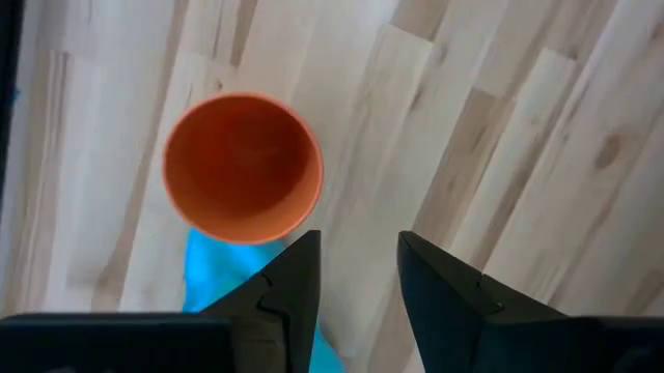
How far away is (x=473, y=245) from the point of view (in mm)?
318

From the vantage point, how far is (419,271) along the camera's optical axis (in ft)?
0.282

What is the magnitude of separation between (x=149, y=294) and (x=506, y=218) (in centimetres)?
33.0

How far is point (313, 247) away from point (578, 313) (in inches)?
15.63

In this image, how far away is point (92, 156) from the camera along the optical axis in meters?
0.253

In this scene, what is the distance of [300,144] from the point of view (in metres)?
0.247

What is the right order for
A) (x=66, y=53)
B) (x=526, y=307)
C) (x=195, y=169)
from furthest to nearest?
(x=66, y=53), (x=195, y=169), (x=526, y=307)

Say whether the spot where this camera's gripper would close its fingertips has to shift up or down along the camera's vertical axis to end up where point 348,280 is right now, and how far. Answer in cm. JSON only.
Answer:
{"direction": "down", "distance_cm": 6.5}

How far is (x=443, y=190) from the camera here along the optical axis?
29.8 centimetres

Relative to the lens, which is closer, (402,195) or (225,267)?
(225,267)

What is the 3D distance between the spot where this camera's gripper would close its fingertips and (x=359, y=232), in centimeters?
19.1

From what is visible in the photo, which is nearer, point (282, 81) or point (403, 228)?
point (282, 81)

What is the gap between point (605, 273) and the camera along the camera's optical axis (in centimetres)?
34.8

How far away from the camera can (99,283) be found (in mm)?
281

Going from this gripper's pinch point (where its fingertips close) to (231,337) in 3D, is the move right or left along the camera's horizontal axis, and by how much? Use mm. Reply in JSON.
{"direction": "left", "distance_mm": 21}

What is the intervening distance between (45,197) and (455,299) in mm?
312

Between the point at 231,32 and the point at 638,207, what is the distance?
1.339ft

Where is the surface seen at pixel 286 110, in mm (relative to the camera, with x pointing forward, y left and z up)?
(164, 23, 39)

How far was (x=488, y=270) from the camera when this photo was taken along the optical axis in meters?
0.328

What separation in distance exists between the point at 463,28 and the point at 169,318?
0.292 meters

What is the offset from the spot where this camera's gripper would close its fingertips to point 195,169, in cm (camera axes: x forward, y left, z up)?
(8.0, 8.8, 3.0)

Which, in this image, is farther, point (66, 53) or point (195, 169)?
point (66, 53)

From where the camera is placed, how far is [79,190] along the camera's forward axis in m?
0.258

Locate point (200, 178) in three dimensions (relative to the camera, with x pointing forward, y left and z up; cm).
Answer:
(19.3, 7.7, 0.6)

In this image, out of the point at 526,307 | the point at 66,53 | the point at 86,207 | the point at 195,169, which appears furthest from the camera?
the point at 86,207

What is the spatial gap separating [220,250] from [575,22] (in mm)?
341

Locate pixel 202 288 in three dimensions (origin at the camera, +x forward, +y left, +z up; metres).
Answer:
(0.261, 0.103, -0.077)
